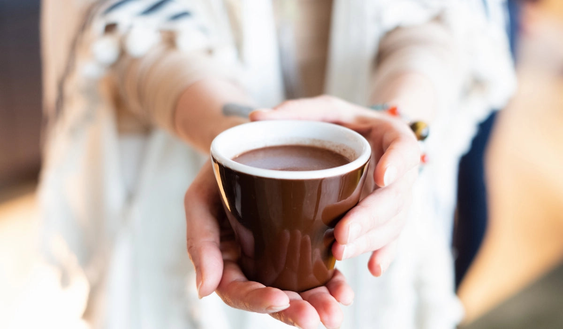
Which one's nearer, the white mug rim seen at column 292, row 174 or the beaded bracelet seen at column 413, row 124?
white mug rim

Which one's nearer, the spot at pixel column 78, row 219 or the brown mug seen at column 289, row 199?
brown mug seen at column 289, row 199

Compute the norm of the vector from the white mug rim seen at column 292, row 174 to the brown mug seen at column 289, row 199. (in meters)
0.014

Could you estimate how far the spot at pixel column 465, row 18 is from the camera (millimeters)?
528

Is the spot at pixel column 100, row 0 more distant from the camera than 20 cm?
Yes

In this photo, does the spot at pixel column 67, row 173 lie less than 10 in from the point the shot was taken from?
No

